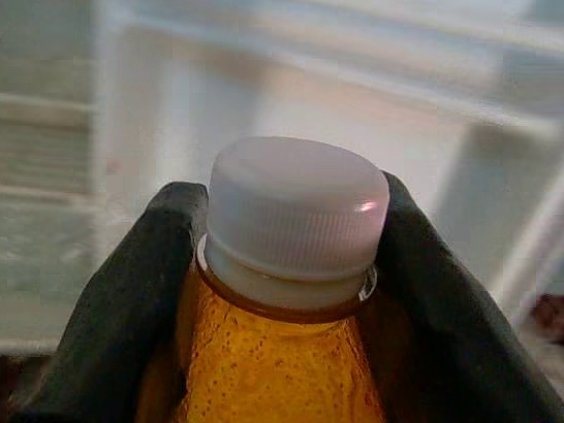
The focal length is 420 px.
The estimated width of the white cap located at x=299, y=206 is 2.7 cm.
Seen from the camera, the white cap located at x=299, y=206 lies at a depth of 6.0 cm.
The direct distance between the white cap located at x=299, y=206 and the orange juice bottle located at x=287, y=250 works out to 0.7 cm.
